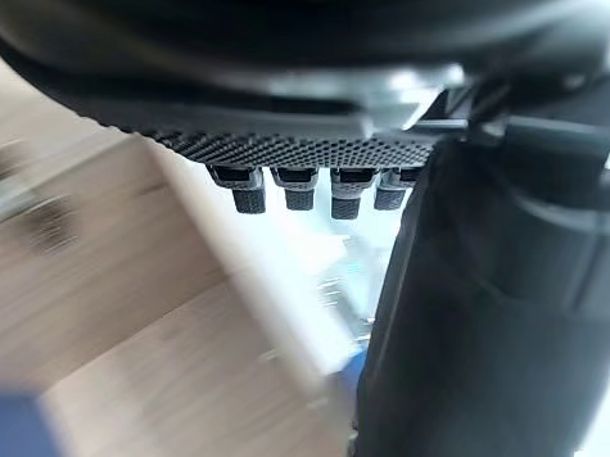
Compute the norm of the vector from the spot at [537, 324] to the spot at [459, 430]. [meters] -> ~0.020 meters
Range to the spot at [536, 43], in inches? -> ~1.7 inches
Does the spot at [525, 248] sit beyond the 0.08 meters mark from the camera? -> No
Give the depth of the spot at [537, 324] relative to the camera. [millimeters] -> ~47 millimeters
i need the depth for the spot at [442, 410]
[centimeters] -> ~5.3 centimeters
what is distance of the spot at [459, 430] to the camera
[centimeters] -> ~5.2 centimeters
